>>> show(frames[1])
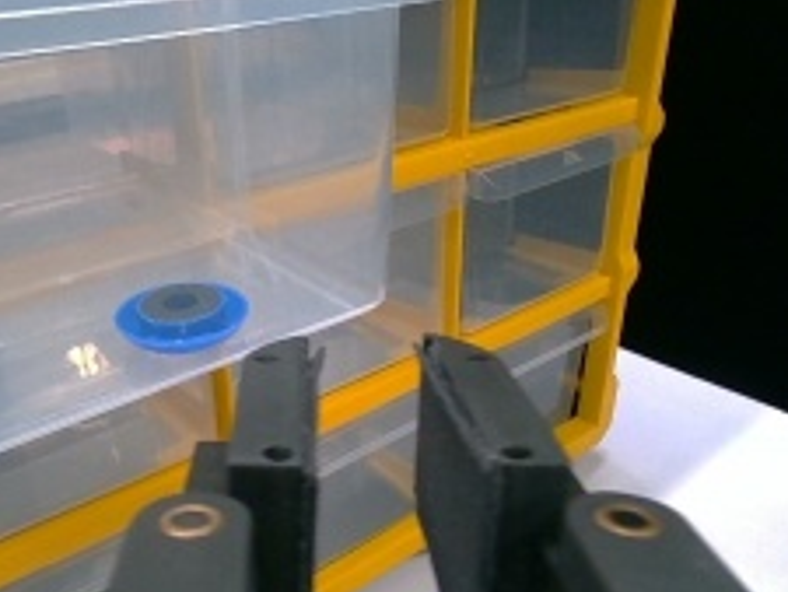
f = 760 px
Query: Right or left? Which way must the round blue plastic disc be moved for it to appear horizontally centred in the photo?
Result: Right.
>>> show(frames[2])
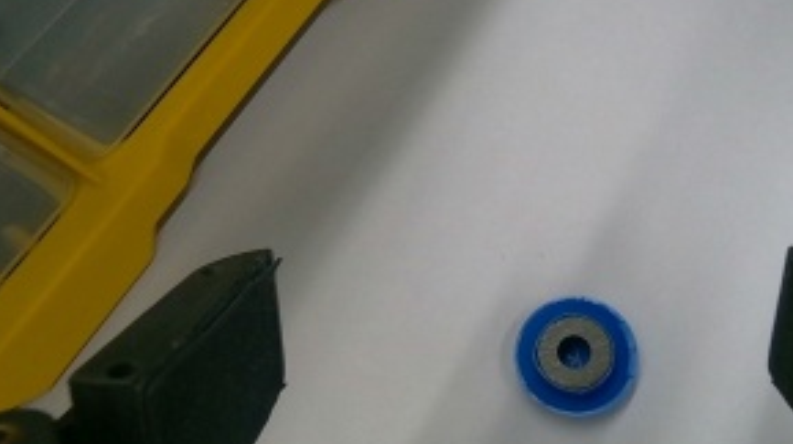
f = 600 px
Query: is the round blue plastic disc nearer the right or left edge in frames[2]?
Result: Right.
